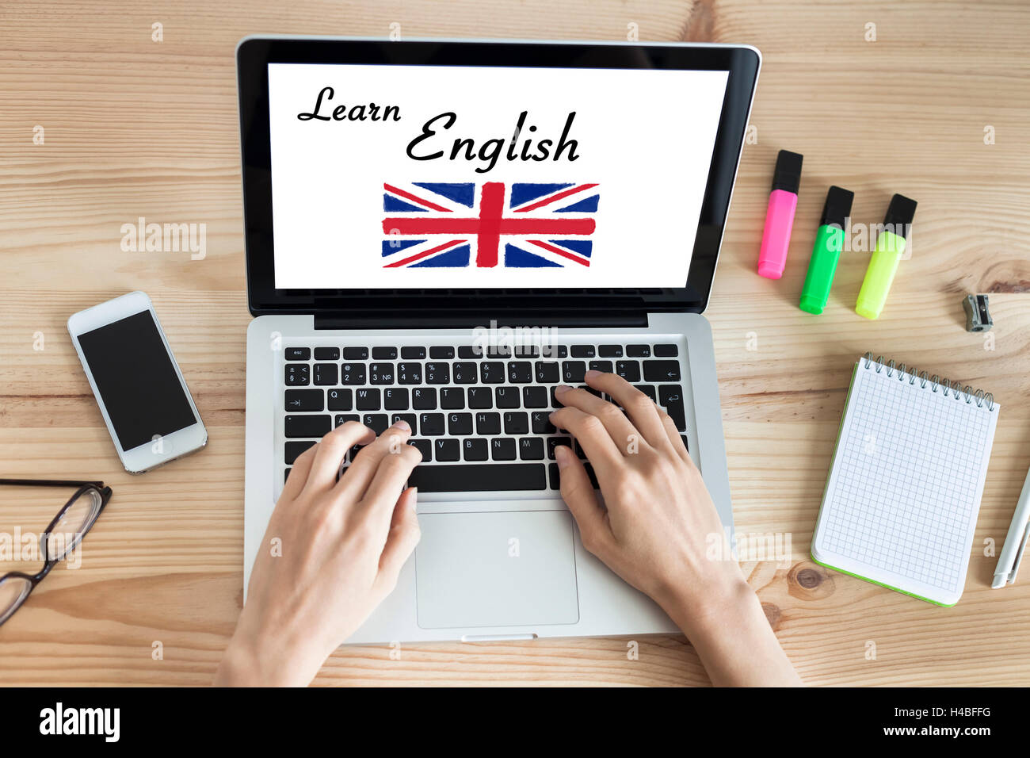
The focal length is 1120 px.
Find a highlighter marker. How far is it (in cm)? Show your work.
Position in the image: (780, 215)
Endpoints: (768, 277), (790, 151)
Apparent span = √((790 - 768)² + (277 - 151)²) = 128 px
True span ≈ 9.8 cm
Distance from the camera = focal length · true span / apparent span = 1120 · 9.8 / 128 = 85.8 cm
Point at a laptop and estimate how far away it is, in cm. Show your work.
Position in the image: (484, 289)
Endpoints: (472, 640), (493, 41)
Apparent span = √((493 - 472)² + (640 - 41)²) = 599 px
True span ≈ 40.2 cm
Distance from the camera = focal length · true span / apparent span = 1120 · 40.2 / 599 = 75.2 cm
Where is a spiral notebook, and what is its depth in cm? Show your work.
Position in the image: (906, 480)
Endpoints: (894, 588), (919, 371)
Apparent span = √((919 - 894)² + (588 - 371)²) = 218 px
True span ≈ 15.4 cm
Distance from the camera = focal length · true span / apparent span = 1120 · 15.4 / 218 = 79.1 cm
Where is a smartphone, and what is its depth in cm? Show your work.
Position in the image: (136, 383)
Endpoints: (103, 302), (171, 459)
Apparent span = √((171 - 103)² + (459 - 302)²) = 171 px
True span ≈ 11.7 cm
Distance from the camera = focal length · true span / apparent span = 1120 · 11.7 / 171 = 76.6 cm
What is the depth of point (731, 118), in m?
0.727
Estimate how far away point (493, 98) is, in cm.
70.9
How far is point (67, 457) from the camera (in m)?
0.758
